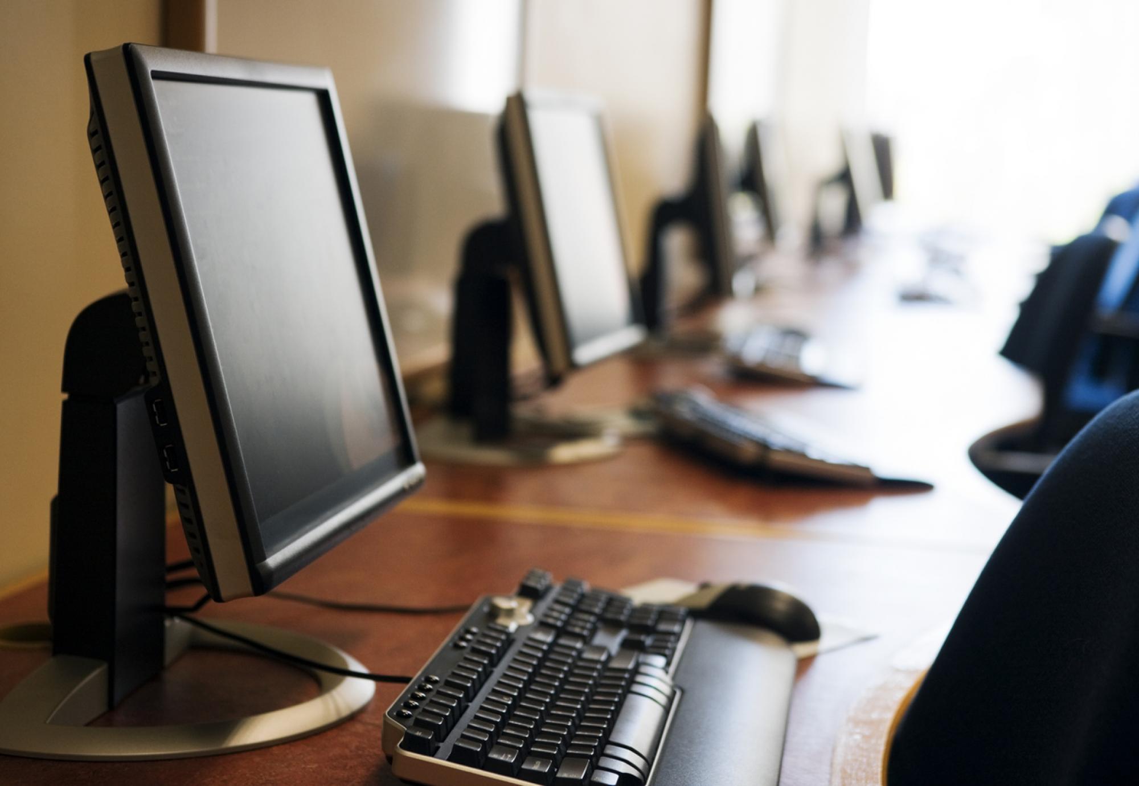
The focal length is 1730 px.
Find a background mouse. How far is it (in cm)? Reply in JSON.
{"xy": [756, 608], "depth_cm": 124.4}
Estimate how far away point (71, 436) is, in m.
1.059
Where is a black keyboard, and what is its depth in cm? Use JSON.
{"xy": [592, 697], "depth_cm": 106.3}
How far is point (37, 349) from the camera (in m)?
1.242
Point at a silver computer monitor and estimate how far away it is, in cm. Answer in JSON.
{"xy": [250, 304], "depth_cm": 105.0}
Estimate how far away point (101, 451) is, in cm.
105.5
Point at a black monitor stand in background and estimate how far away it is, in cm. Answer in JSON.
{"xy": [491, 371], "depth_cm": 170.5}
